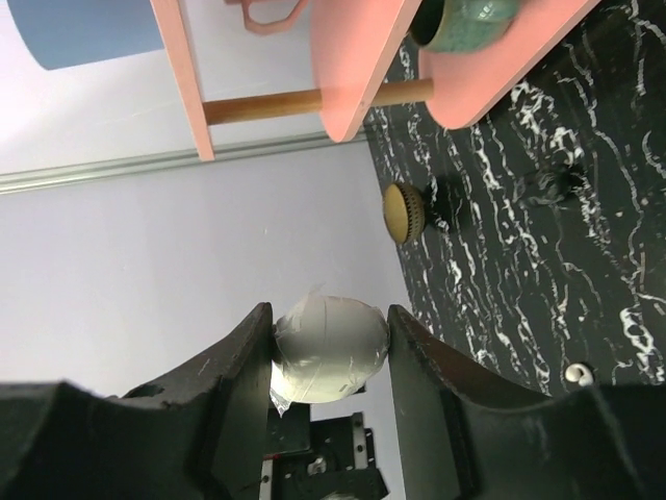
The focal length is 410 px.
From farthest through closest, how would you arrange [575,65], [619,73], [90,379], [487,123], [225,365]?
[90,379], [487,123], [575,65], [619,73], [225,365]

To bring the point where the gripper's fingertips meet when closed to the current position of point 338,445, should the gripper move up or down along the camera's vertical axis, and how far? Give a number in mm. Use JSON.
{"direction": "down", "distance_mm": 137}

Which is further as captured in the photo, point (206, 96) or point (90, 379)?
point (90, 379)

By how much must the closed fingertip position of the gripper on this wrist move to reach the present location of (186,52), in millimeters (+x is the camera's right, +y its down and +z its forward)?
(-105, -163, 139)

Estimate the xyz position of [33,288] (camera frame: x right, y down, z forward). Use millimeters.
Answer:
(-612, 68, 813)

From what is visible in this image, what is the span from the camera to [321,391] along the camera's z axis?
13.3 centimetres

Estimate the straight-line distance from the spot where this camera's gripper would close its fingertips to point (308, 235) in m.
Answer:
0.793

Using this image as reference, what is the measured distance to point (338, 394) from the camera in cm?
13.5

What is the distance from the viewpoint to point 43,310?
2.652 ft

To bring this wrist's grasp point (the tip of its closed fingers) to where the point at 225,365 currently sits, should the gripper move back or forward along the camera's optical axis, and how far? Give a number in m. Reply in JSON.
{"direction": "back", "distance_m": 0.063}

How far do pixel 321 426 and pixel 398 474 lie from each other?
29.8 centimetres

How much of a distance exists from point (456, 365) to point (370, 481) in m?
0.261

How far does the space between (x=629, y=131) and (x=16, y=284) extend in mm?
1021

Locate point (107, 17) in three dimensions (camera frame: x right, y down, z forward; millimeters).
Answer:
(-213, -221, 375)

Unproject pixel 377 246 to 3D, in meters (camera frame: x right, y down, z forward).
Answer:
(0.094, -0.019, 0.960)

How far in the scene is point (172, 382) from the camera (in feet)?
0.249

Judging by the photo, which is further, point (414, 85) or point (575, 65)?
point (414, 85)

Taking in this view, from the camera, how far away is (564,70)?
0.397 m

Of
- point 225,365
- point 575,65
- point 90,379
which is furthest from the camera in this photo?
point 90,379

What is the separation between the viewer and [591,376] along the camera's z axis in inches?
17.22

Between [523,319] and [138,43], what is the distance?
1.799 ft

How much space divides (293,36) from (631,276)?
0.567 meters

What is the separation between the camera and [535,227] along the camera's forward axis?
0.480 metres

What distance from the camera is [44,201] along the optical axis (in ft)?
2.775

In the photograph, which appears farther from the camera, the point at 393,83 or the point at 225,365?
the point at 393,83

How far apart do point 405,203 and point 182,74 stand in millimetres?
440

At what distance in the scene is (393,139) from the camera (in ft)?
2.696
